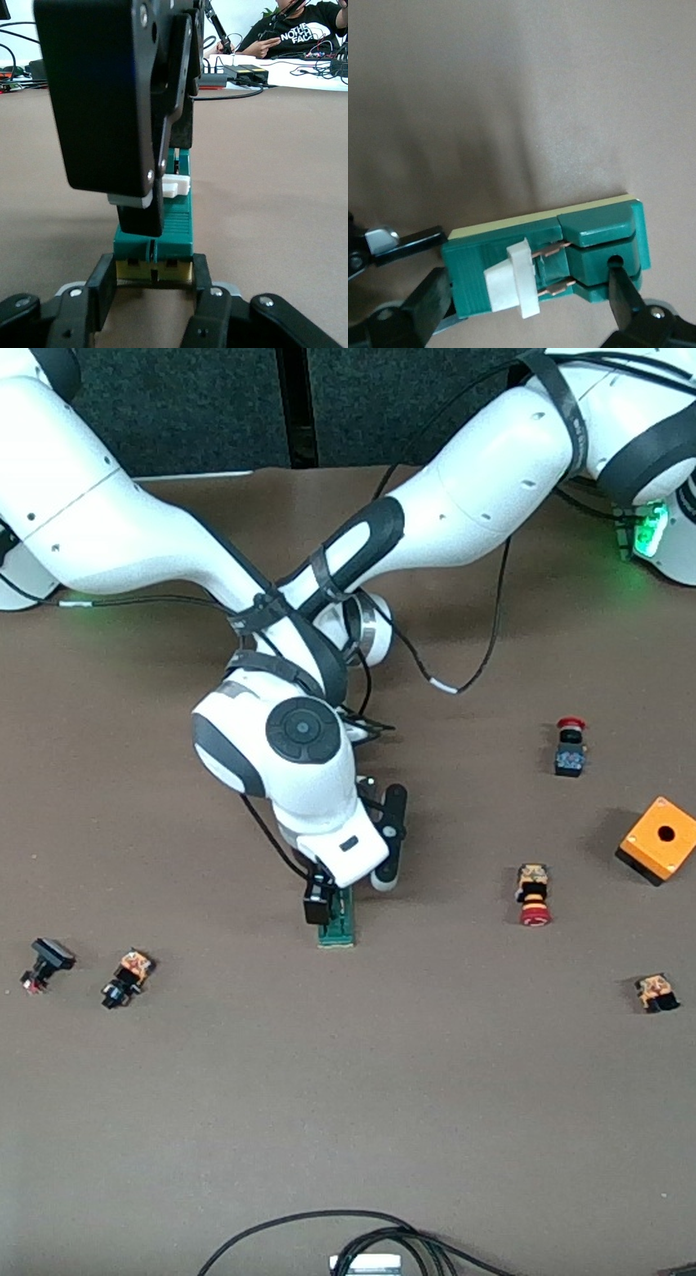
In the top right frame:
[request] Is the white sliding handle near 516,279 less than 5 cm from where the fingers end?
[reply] yes
